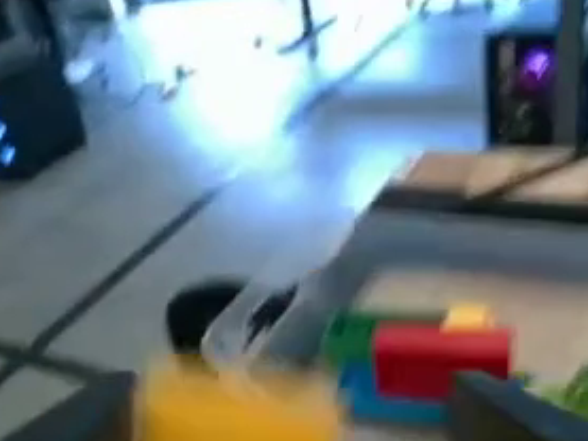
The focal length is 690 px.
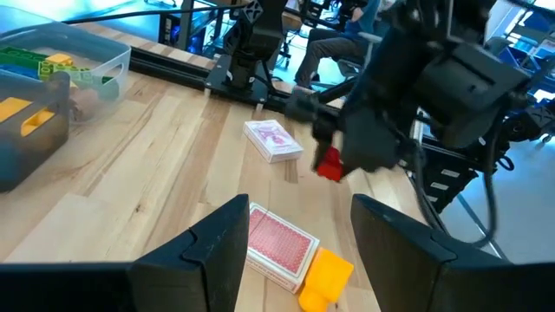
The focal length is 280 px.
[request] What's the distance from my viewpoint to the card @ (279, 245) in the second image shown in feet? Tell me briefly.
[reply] I'd estimate 1.0 ft.
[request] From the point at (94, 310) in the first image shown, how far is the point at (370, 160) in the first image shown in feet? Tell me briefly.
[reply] Around 4.1 ft, point to point.
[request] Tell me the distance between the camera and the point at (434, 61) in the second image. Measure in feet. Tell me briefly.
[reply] 0.8 ft or so.
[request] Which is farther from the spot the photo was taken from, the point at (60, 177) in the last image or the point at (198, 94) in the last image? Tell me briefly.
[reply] Probably the point at (198, 94) in the last image.
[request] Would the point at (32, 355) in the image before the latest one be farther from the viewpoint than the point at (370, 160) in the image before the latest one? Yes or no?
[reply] No
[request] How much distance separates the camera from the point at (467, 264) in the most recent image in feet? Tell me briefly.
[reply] It's 0.2 ft away.
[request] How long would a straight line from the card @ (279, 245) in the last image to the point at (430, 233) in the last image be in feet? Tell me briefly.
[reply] roughly 0.8 ft
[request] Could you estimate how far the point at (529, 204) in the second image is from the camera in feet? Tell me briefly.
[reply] Roughly 8.5 ft.
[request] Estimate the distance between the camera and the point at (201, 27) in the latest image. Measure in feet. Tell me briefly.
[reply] That's 7.4 ft.
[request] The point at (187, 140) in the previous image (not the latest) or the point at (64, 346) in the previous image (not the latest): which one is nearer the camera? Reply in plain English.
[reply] The point at (64, 346) in the previous image (not the latest), by the look of it.
